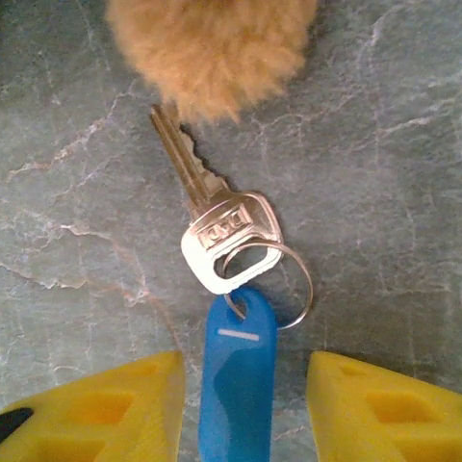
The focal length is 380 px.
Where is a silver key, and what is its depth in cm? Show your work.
Pixel: (227, 218)
Opposite edges: (166, 108), (251, 278)
Size in pixels = √((251 − 166)² + (278 − 108)²) = 190 px
Physical size ≈ 5.1 cm
Distance from the camera = focal length × physical size / size in pixels = 380 × 5.1 / 190 = 10.2 cm
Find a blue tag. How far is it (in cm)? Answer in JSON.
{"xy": [240, 346], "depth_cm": 9.3}
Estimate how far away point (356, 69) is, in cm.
7.8
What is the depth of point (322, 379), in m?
0.079
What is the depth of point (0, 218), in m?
0.146
